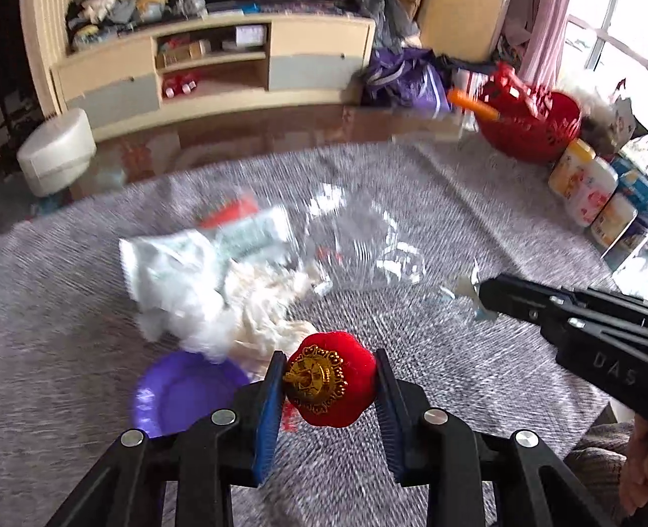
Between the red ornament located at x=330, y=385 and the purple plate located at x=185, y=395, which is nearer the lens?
The red ornament.
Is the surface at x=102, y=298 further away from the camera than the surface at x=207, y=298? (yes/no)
Yes.
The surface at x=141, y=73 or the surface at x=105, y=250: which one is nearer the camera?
The surface at x=105, y=250.
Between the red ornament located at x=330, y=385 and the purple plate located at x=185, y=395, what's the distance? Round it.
12 cm.
